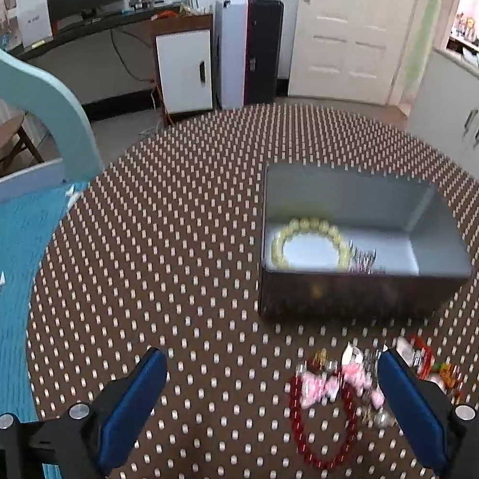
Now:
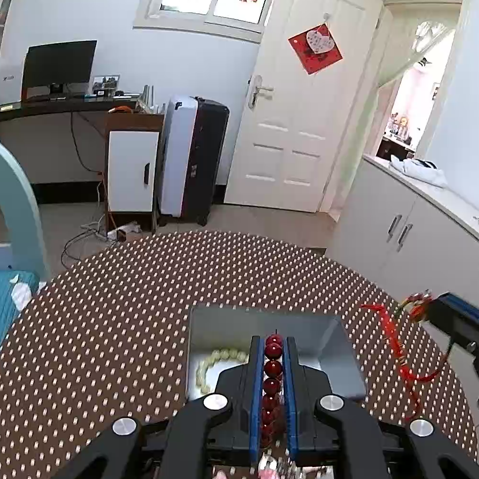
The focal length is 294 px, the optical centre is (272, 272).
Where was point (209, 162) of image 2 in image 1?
[268, 55]
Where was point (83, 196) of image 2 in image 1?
[137, 106]
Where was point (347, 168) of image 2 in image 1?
[414, 62]
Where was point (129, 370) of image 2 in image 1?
[192, 248]
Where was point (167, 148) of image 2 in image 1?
[221, 46]
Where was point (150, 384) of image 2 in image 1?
[217, 262]
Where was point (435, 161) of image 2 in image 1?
out of view
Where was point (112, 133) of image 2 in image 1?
[159, 38]
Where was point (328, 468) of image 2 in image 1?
[418, 367]
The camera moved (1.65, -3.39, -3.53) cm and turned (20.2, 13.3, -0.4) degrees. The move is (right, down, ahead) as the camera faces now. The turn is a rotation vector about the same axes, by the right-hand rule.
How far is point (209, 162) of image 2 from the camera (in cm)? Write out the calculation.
Same point in image 1: (268, 55)
Lens distortion: too large to triangulate
Depth: about 164.4 cm
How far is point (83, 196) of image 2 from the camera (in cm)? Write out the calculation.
Same point in image 1: (137, 106)
Lens distortion: too large to triangulate
Depth: about 182.1 cm
